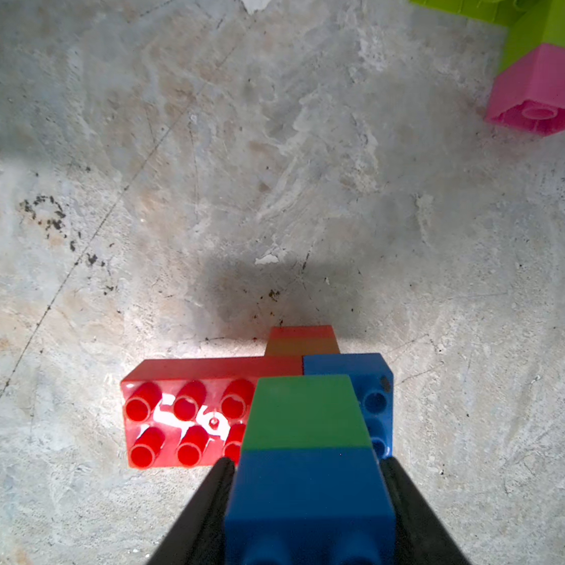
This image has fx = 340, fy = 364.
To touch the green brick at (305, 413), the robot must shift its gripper 0.1cm right, 1.8cm up and 0.5cm forward.
